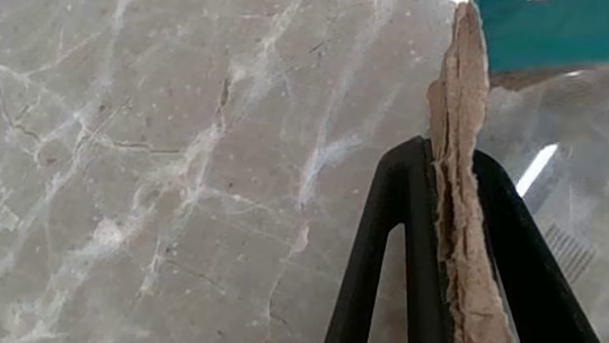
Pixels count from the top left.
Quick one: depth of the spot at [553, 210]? 15.8 cm
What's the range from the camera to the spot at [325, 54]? 17.8 cm
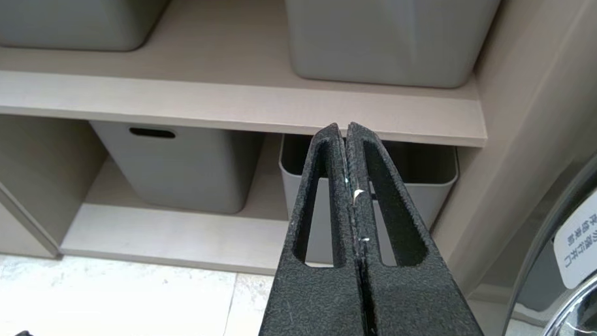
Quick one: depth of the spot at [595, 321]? 28.0 cm
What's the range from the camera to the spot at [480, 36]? 47.3 cm
